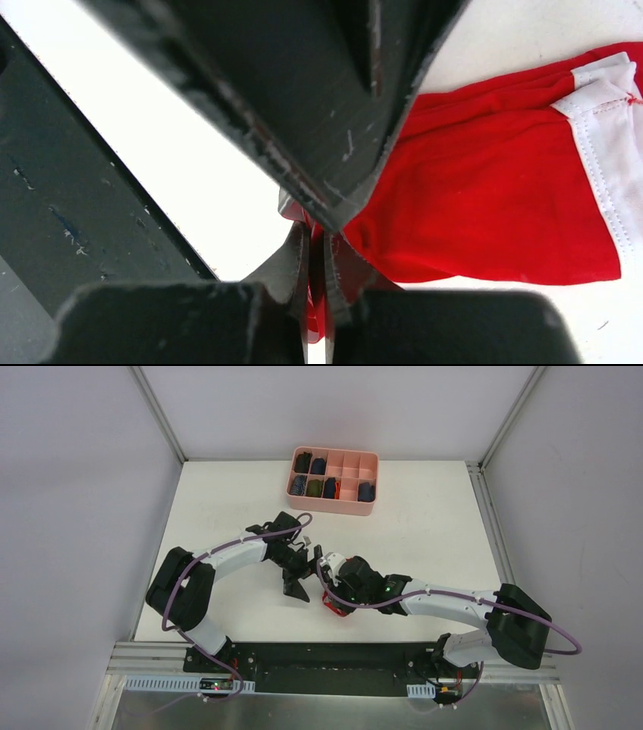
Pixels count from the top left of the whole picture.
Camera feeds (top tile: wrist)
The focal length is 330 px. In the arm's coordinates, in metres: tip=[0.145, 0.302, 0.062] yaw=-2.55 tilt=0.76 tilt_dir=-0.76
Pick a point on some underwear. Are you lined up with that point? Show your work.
Underwear: pixel (492, 206)
Spot straight below the gripper: (330, 198)
Error right in the picture ≈ 0.087 m
Error up in the picture ≈ 0.002 m
Picture right, in the arm's axes = (cos(yaw), sin(yaw)) = (cos(-2.55), sin(-2.55)) = (-0.830, -0.558)
Picture up, in the arm's axes = (-sin(yaw), cos(yaw)) = (0.558, -0.830)
Move = error right × picture right + error up × picture up = 0.087 × (-0.830, -0.558) + 0.002 × (0.558, -0.830) = (-0.071, -0.050) m
Target = tip + move = (0.145, 0.302) + (-0.071, -0.050) = (0.074, 0.252) m
Distance to move = √((-0.071)² + (-0.050)²) = 0.087 m
Lined up (within 0.02 m)? 0.087 ≥ 0.02, so no
